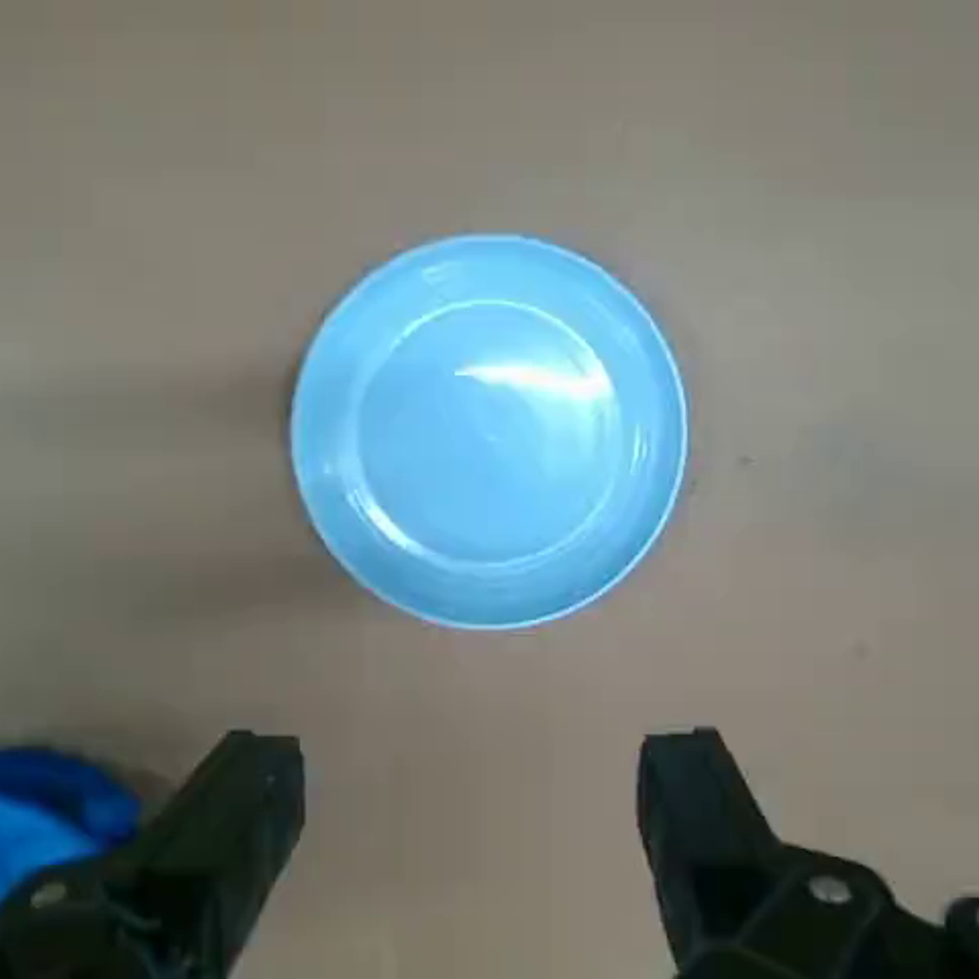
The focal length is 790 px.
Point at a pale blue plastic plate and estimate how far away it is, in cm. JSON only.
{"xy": [490, 423], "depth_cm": 40.9}
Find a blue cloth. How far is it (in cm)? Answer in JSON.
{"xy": [5, 814], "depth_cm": 38.5}
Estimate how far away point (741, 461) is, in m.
0.432
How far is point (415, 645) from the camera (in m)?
0.429
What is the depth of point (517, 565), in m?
0.419
